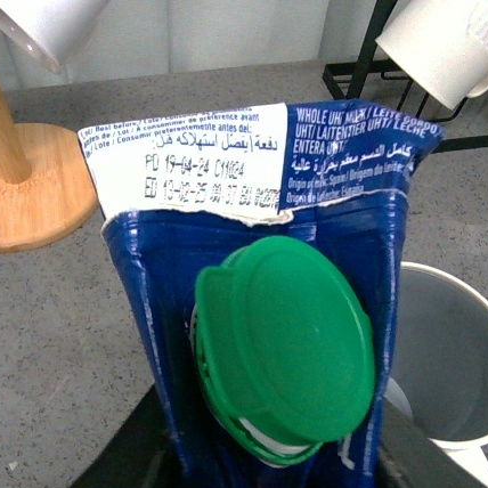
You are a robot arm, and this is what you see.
the cup at x=454, y=46 offset left or right (cm; count left as positive): -15.7
the cup at x=454, y=46 distance from lens (cm): 30.6
